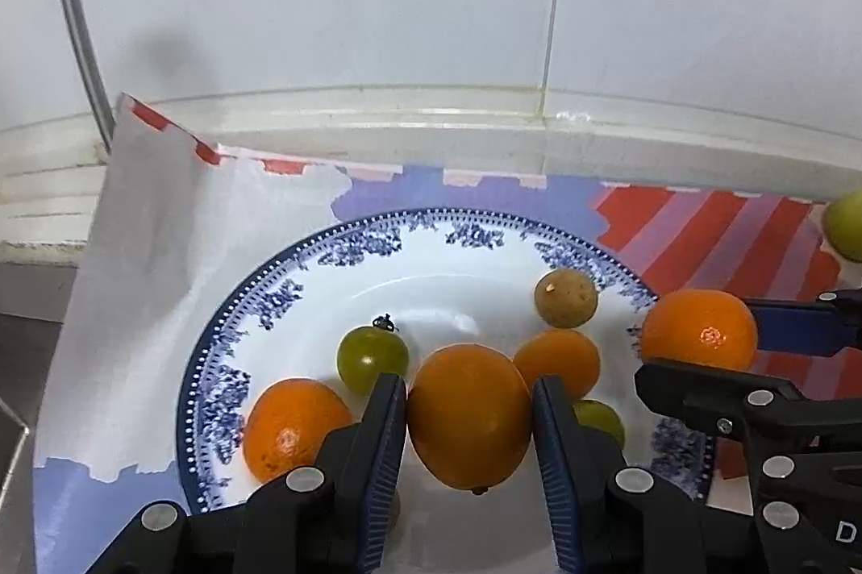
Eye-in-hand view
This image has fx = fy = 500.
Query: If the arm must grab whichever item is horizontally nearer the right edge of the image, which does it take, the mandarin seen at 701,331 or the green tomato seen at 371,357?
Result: the mandarin
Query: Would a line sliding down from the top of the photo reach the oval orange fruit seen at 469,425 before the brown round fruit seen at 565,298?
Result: no
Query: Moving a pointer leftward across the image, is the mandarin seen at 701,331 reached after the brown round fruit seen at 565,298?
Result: no
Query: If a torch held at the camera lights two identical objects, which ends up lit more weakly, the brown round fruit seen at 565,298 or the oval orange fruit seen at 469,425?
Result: the brown round fruit
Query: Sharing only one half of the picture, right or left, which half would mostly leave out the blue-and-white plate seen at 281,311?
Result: right
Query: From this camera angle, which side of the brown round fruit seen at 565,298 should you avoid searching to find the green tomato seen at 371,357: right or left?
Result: right
